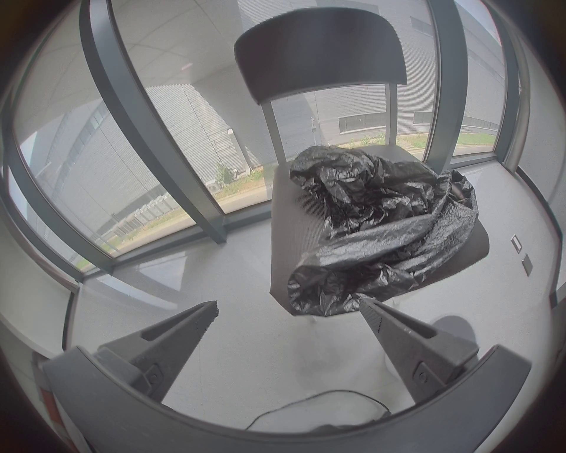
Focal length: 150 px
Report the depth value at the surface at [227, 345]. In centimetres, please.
51 centimetres
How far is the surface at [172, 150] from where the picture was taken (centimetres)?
52 centimetres
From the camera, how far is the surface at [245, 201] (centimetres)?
88 centimetres
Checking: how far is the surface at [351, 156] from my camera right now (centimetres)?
19 centimetres
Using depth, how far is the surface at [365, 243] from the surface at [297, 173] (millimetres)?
159 millimetres
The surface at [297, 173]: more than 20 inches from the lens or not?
nope
